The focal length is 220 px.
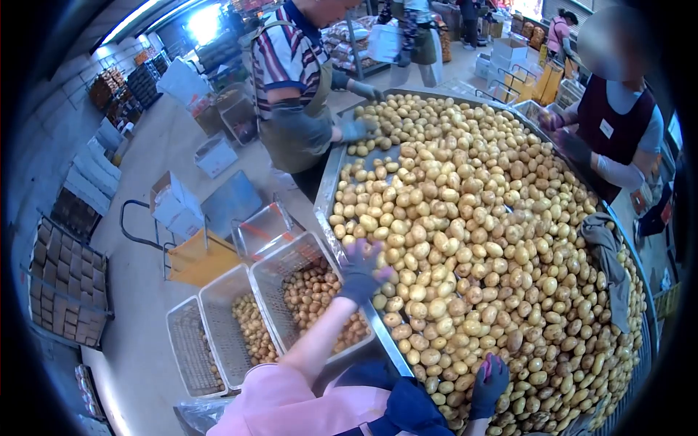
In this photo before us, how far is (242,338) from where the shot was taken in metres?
0.958

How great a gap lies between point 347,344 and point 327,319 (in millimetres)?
619

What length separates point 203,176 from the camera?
2.098 meters

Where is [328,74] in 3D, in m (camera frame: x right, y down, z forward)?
(-0.072, -0.479, 0.671)

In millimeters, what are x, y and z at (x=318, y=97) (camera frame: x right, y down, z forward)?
(-103, -394, 692)

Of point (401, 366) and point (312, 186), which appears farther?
point (312, 186)

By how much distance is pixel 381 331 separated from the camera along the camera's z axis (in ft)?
1.515

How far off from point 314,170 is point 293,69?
54.0 cm

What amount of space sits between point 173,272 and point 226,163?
1.519 metres

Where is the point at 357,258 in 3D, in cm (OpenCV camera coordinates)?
(2.0, 10.8, 51.9)

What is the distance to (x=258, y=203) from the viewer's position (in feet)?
4.885

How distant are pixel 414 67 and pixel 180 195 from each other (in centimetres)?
214.6

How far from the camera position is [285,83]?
52.4 cm

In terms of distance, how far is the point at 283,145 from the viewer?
2.416 feet

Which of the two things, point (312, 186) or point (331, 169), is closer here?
point (331, 169)

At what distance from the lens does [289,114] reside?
0.599 metres

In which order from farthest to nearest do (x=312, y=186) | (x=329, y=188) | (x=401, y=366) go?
(x=312, y=186)
(x=329, y=188)
(x=401, y=366)

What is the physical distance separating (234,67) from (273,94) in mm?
1930

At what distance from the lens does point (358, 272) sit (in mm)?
487

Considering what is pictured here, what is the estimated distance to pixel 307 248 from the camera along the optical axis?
3.401ft

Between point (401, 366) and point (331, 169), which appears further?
point (331, 169)

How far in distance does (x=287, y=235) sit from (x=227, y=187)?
113.3 cm

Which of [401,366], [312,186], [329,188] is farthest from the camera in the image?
[312,186]
